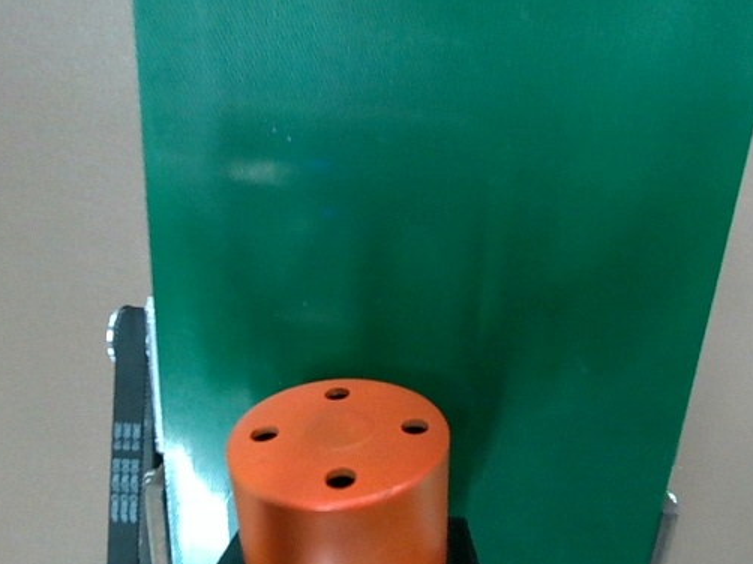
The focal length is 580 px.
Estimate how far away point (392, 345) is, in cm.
15.7
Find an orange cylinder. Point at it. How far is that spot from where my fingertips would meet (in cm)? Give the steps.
Where the fingertips would meet: at (355, 548), depth ≈ 16.4 cm
Orange cylinder: at (338, 461), depth ≈ 11.4 cm
Ahead = object depth − fingertip depth = 11.4 − 16.4 = -5.0 cm
Right of the fingertips ≈ 0.0 cm
Down from the fingertips ≈ -3.6 cm
Total distance = √(ahead² + right² + down²) = √((-5.0)² + 0.0² + (-3.6)²) = 6.2 cm
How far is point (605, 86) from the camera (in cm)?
13.6
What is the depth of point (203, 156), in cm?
14.1
